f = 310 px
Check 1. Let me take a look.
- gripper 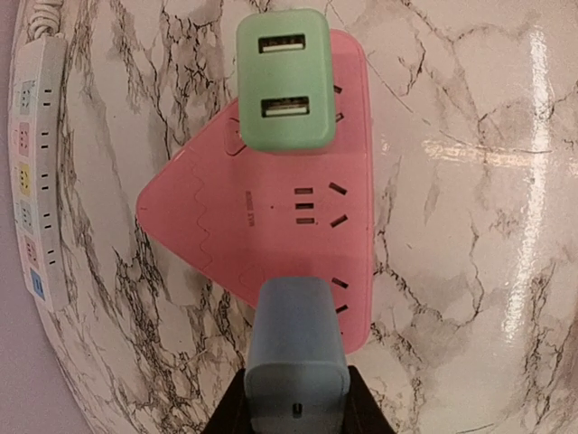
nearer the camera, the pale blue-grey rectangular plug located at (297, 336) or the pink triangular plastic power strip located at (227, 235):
The pale blue-grey rectangular plug.
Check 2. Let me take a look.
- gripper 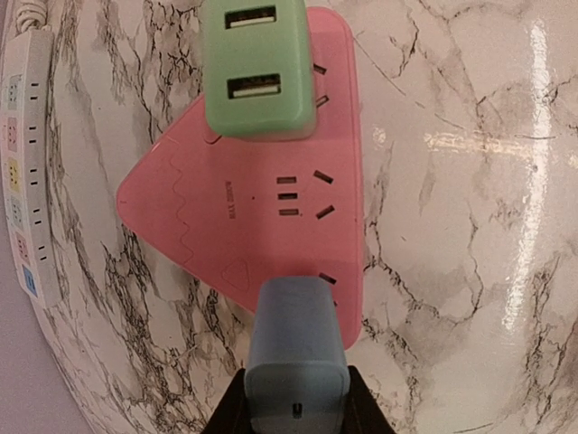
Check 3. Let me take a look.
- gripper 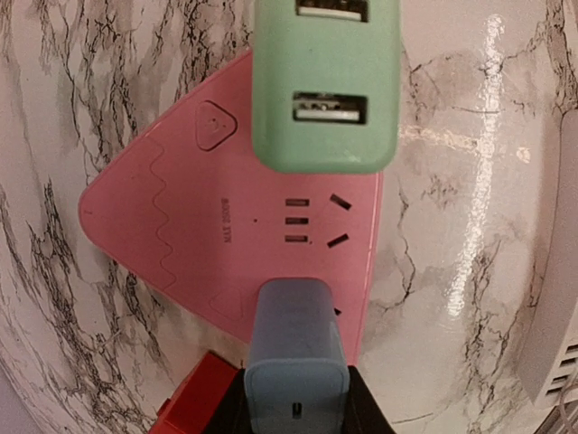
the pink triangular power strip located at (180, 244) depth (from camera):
4.1 inches.
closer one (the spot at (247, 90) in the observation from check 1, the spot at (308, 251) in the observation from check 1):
The spot at (247, 90) in the observation from check 1.
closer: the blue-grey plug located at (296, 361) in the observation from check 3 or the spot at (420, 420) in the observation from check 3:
The blue-grey plug located at (296, 361) in the observation from check 3.
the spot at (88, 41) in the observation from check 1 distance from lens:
7.8 inches.
